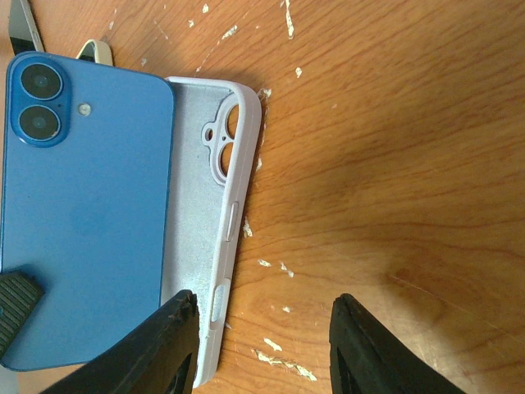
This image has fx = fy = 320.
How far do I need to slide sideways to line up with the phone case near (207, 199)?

That's 1 in to the left.

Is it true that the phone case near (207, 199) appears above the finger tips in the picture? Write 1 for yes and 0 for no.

1.

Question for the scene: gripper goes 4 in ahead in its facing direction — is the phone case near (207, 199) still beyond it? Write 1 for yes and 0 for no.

0

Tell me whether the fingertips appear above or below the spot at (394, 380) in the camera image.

In the camera image, the fingertips are above the spot at (394, 380).

